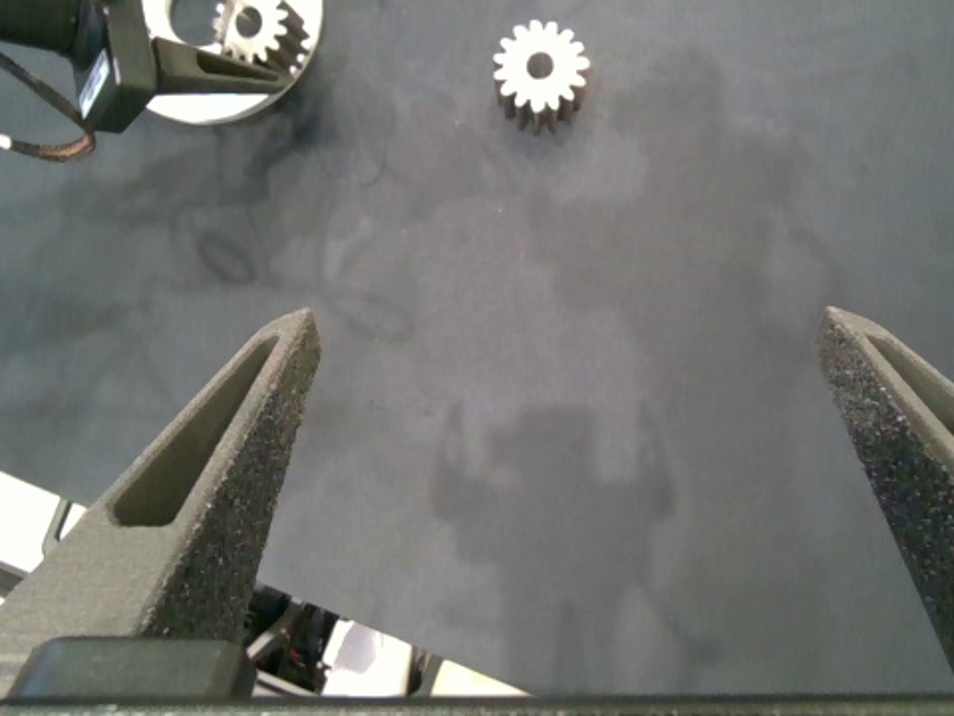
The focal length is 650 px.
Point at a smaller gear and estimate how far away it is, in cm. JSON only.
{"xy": [541, 62], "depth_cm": 34.9}
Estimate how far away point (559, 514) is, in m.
0.36
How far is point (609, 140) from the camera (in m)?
0.37
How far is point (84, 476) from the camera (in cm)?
37.5
